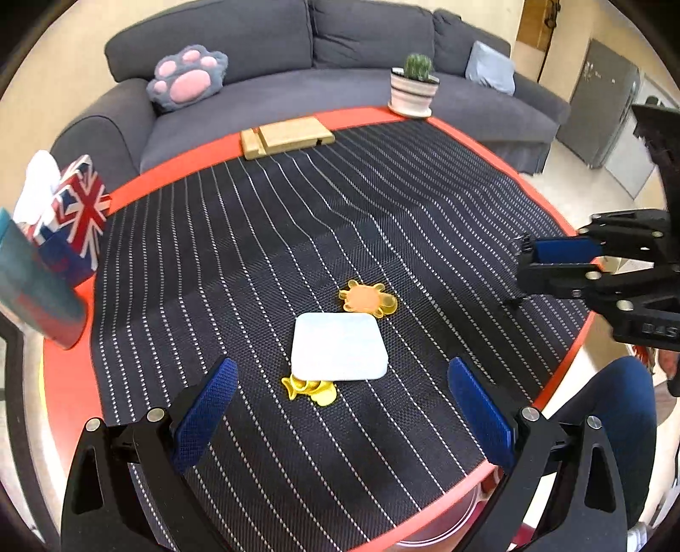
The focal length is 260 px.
camera to the wooden block @ (286,136) distance pls
[mm]
315 mm

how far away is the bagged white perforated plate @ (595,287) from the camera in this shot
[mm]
no bagged white perforated plate visible

which one is more distant the point at (315,429) or the point at (447,263)
the point at (447,263)

Give a pixel on the striped pot, and its distance along the optical axis in mm.
(414,88), 354 mm

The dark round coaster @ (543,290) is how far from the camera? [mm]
dark round coaster not found

